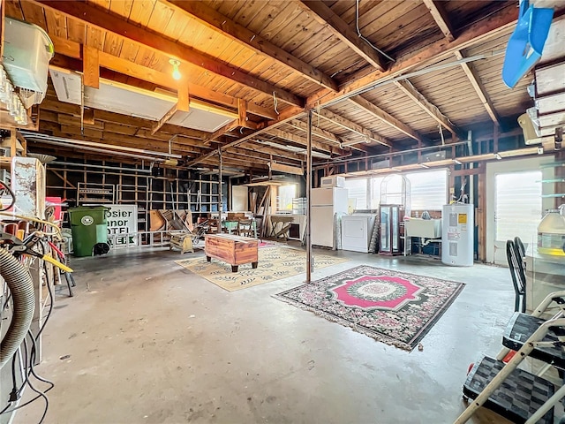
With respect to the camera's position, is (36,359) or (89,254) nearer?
(36,359)

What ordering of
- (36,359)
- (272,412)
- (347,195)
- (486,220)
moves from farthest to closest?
(347,195), (486,220), (36,359), (272,412)

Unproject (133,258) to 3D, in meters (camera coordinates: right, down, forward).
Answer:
(-3.66, 1.14, 5.93)

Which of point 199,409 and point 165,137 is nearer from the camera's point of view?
point 199,409

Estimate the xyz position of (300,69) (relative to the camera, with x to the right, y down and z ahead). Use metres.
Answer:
(0.21, -1.69, 2.85)

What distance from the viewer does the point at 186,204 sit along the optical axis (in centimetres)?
966

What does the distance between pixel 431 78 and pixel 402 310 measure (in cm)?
313

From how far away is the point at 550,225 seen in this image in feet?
8.23

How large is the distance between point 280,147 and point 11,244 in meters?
5.37

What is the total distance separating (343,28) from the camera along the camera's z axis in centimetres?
227

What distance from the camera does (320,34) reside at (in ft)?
8.02

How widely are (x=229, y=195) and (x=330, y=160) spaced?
508cm

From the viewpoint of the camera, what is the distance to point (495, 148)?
5039 mm

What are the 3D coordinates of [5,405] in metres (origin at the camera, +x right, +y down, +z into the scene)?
(-1.55, 1.08, 1.35)

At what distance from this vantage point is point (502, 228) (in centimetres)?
529

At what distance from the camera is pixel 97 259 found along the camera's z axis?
229 inches

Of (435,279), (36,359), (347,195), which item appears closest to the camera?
(36,359)

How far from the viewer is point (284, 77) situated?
128 inches

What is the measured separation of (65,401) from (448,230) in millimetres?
6415

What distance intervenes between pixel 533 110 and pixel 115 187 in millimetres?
9838

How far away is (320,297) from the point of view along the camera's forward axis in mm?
3287

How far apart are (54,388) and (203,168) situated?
7954 mm

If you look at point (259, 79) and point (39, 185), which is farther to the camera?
point (259, 79)
